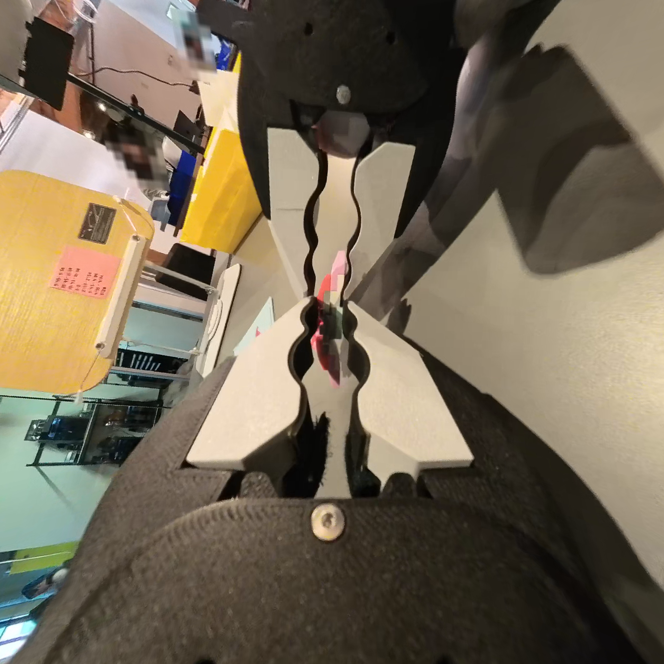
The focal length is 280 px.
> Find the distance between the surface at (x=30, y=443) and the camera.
About 485.0 cm from the camera.
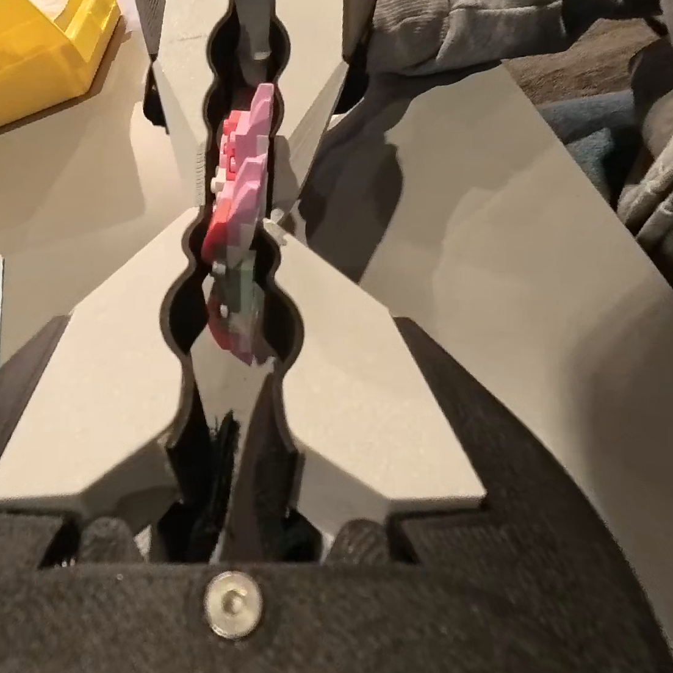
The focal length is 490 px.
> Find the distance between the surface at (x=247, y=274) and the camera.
About 12.4 cm from the camera.
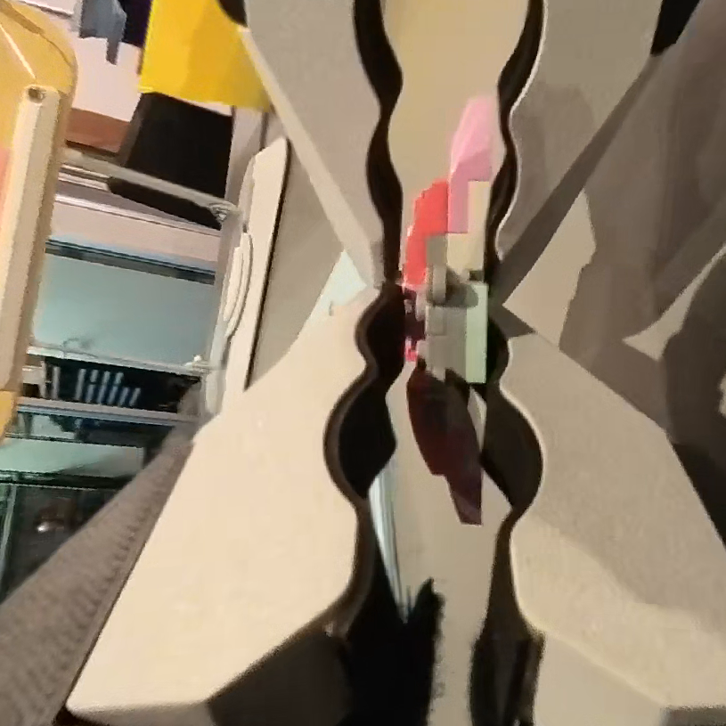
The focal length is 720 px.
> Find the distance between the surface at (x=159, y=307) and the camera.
About 470.6 cm from the camera.
